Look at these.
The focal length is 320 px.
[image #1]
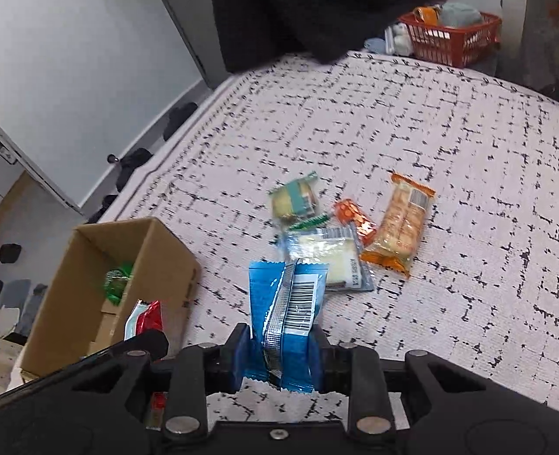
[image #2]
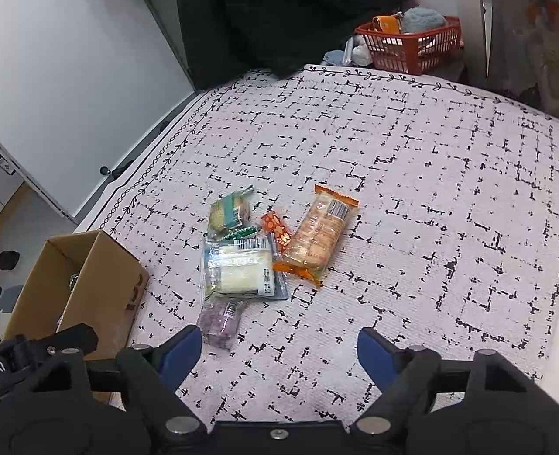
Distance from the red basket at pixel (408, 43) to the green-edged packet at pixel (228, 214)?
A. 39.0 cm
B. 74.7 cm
A
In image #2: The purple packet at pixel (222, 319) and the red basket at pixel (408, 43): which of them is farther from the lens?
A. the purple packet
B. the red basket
B
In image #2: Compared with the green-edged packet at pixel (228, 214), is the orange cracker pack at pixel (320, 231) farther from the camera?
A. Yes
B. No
B
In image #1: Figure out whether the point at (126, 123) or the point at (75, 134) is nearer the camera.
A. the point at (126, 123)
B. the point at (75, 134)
B
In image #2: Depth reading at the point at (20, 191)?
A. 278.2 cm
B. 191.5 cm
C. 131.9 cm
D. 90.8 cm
B
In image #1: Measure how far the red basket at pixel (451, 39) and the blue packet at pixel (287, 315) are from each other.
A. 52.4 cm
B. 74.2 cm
A
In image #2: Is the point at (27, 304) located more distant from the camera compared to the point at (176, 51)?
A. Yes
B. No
B
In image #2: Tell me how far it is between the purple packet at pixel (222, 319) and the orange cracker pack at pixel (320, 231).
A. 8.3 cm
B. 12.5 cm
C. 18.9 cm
B
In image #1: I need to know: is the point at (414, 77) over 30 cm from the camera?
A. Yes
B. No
A
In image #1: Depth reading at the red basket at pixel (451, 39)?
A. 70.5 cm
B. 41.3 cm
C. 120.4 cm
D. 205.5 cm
B
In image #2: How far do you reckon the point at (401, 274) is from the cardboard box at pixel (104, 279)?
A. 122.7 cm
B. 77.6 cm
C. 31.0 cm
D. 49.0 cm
C
